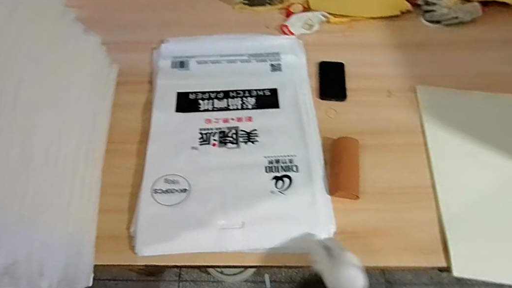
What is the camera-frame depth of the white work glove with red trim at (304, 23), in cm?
92.1
